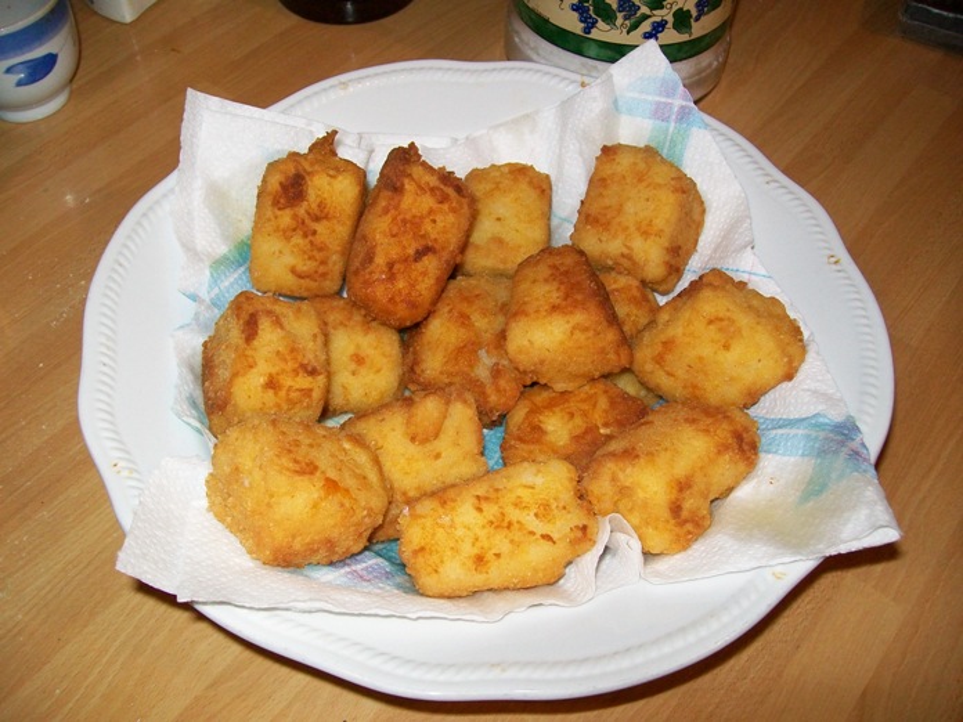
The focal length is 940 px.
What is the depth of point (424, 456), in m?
0.28
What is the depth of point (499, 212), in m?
0.37
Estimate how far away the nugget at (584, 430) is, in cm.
30.5
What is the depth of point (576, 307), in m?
0.32
